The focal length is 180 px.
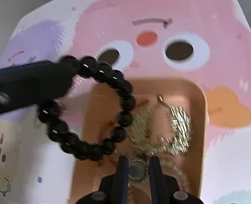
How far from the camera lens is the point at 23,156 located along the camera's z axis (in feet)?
0.89

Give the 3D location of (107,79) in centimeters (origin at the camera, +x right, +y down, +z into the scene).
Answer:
(-1.3, -1.5, 12.2)

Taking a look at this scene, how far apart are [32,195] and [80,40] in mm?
297

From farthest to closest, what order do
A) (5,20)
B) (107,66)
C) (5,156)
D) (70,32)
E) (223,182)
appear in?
(5,20)
(70,32)
(5,156)
(223,182)
(107,66)

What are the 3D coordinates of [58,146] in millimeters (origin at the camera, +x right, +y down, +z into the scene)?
(-103, 67, 251)

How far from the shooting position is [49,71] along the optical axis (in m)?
0.08

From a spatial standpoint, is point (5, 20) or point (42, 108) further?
point (5, 20)

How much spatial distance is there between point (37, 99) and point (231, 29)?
277 millimetres

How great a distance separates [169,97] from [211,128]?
0.06 metres

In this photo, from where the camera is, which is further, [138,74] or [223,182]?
[138,74]

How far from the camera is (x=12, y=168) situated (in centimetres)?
27.5

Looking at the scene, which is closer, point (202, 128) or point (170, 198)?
point (170, 198)

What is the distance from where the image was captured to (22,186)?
9.84 inches

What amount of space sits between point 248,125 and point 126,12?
0.29m

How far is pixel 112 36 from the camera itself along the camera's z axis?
0.30 m

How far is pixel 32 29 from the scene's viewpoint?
45.1cm

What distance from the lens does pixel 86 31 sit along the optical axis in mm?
336

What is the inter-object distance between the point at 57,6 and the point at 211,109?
493mm

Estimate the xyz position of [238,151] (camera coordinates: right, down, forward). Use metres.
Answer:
(0.125, 0.053, 0.163)

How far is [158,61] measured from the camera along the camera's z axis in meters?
0.25

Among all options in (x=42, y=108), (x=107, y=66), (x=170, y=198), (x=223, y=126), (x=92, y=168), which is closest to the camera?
(x=170, y=198)

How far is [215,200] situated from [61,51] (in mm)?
364

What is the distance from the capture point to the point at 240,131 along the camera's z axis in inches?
6.70
